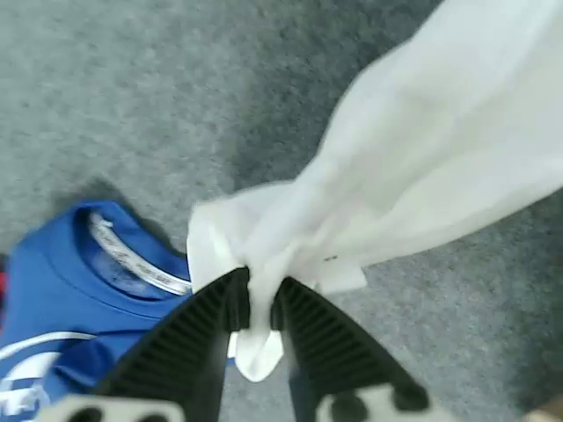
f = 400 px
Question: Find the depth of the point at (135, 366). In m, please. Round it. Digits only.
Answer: 0.09

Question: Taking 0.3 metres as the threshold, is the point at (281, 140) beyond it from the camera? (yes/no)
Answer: no

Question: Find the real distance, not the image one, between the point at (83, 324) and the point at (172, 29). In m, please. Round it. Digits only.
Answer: 0.21

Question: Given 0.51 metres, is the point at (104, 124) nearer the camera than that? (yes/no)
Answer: yes

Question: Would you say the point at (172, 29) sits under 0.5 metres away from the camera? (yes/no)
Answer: yes

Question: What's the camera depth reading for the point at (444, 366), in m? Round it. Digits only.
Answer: 0.25

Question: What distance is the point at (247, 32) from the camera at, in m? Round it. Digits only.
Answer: 0.24

